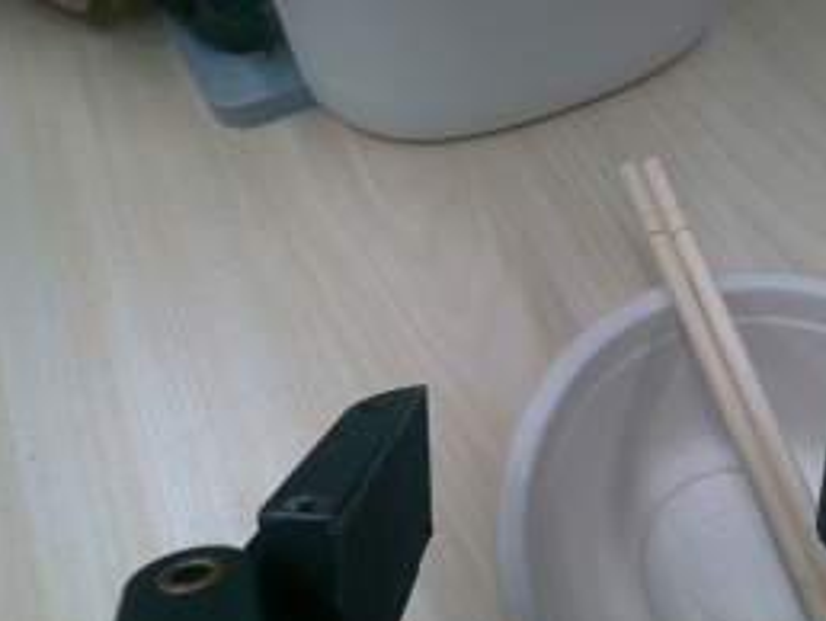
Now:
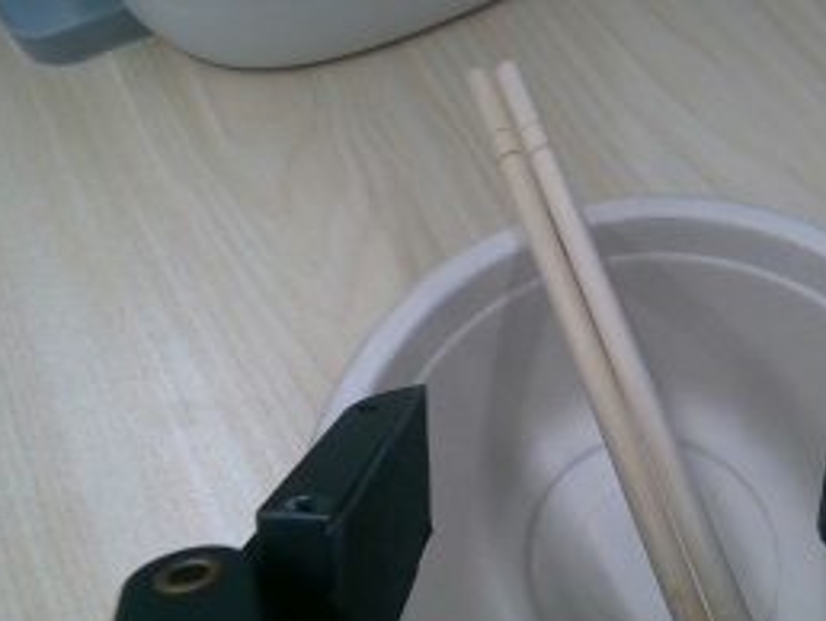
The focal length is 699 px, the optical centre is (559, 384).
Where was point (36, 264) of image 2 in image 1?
[225, 293]
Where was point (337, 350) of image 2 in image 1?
[479, 381]
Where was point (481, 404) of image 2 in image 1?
[617, 432]
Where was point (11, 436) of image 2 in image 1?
[207, 437]
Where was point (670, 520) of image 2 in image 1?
[796, 526]
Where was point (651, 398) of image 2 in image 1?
[778, 431]
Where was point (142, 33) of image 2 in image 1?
[311, 106]
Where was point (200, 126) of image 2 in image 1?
[359, 186]
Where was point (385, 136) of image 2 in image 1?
[515, 203]
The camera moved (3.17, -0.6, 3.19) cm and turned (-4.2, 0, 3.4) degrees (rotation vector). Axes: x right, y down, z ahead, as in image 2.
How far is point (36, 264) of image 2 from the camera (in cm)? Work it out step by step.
In image 1: (225, 293)
Lens distortion: small
Without the rotation = (225, 293) rotated by (4.2, 0, -3.4) degrees = (215, 261)
Disparity in x = 215 - 36 = 179 px
Pixels from centre = 215 - 559 = -344 px
Depth = (focal length × move right - pixels from centre × move ahead) / disparity = (699 × 3.17 - (-344) × 3.19) / 179 = (2215.83 - (-1097.36)) / 179 = 3313.19 / 179 = 18.5 cm
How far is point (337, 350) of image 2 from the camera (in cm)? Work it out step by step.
In image 1: (479, 381)
Lens distortion: small
Without the rotation = (479, 381) rotated by (4.2, 0, -3.4) degrees = (477, 334)
Disparity in x = 477 - 337 = 140 px
Pixels from centre = 477 - 559 = -82 px
Depth = (focal length × move right - pixels from centre × move ahead) / disparity = (699 × 3.17 - (-82) × 3.19) / 140 = (2215.83 - (-261.58)) / 140 = 2477.41 / 140 = 17.7 cm
